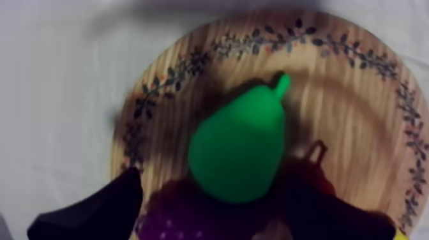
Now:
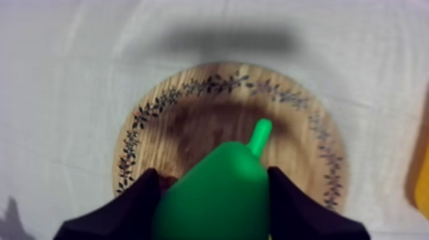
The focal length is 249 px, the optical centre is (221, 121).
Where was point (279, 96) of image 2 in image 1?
[360, 60]
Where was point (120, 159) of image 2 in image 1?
[120, 165]
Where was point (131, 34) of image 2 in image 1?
out of view
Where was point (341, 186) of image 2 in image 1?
[425, 182]
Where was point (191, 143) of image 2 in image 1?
hidden
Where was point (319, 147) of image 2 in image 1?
[406, 132]
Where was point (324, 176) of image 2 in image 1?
[408, 170]
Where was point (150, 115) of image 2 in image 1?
[162, 96]
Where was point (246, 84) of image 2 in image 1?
[313, 41]
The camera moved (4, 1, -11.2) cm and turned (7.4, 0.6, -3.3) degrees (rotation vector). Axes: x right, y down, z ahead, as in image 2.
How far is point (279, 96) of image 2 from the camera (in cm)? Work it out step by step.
Same point in image 1: (360, 60)
Lens distortion: too large to triangulate
Depth ≈ 28.5 cm
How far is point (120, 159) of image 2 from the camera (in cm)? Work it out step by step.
Same point in image 1: (120, 165)
Lens distortion: too large to triangulate
Depth ≈ 31.5 cm
